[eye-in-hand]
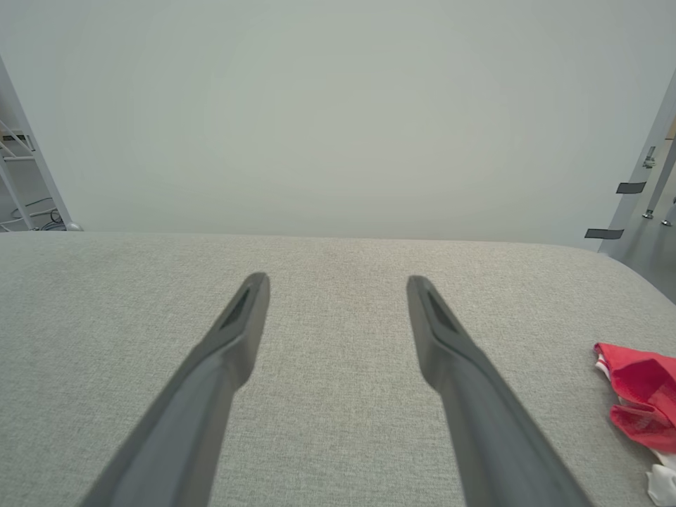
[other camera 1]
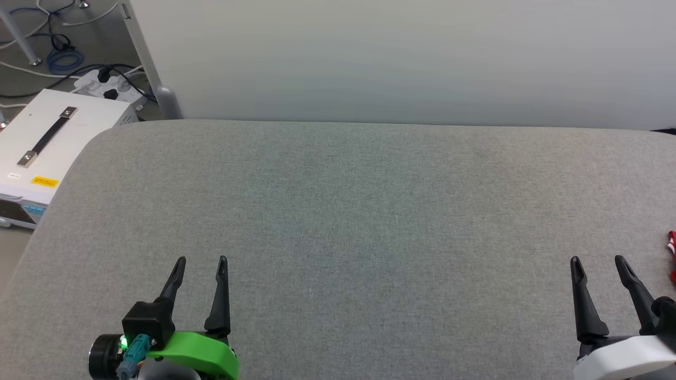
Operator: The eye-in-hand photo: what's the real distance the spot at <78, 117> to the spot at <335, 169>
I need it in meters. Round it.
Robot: Approximately 0.53 meters.
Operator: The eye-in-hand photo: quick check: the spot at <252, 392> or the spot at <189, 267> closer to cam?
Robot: The spot at <252, 392> is closer.
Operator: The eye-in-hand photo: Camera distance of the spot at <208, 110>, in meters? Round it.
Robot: Maybe 0.62 meters.
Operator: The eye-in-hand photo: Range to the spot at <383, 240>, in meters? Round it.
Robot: I'd say 0.50 meters.
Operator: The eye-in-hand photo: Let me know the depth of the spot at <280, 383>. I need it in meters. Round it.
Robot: Approximately 0.28 meters.
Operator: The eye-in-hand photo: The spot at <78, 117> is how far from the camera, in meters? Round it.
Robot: Looks like 0.67 meters.
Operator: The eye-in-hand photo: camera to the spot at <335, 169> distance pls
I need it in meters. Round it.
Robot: Depth: 0.65 meters.
